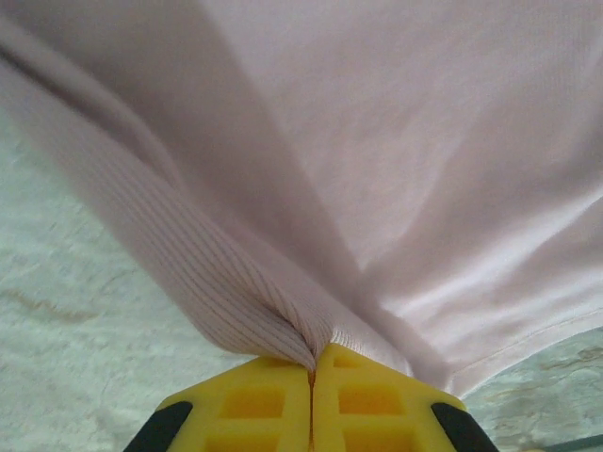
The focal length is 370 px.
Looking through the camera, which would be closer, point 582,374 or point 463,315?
point 463,315

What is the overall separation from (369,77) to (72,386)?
7.36 inches

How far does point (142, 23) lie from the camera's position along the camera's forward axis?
11.7cm

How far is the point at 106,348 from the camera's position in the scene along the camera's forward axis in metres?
0.164

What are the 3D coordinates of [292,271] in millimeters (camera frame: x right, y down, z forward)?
(-6, 19, 159)

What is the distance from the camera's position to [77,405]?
0.570 feet

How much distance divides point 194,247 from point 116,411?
13.8 centimetres

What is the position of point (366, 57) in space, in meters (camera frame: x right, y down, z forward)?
(0.022, -0.061, 0.133)

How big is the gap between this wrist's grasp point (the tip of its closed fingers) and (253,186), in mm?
76

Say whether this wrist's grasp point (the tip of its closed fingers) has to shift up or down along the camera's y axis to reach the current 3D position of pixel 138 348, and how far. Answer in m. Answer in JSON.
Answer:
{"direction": "down", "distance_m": 0.020}

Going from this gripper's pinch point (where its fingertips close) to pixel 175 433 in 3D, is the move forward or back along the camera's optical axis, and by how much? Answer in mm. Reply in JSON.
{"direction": "back", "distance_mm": 38}

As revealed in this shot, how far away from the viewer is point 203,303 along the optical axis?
3.51 inches

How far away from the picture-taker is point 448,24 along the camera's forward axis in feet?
0.436

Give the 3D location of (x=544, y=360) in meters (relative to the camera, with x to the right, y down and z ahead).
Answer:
(0.143, 0.080, 0.220)

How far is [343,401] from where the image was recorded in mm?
69

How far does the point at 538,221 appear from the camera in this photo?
16.8 cm

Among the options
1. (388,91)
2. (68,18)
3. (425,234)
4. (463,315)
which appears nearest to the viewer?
(68,18)

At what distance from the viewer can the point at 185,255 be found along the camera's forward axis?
9.3 centimetres

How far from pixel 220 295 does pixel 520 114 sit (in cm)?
14.1

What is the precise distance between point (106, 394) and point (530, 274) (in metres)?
0.215

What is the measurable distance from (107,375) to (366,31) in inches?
7.20

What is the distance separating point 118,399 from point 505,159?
0.210 metres

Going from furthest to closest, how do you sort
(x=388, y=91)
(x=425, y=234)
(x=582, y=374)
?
(x=582, y=374), (x=425, y=234), (x=388, y=91)

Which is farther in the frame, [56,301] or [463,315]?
[463,315]

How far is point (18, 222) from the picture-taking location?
0.443 feet

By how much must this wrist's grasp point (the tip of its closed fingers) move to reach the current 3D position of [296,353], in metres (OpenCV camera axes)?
(-0.003, -0.007, -0.011)

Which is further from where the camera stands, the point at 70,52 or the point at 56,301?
the point at 56,301
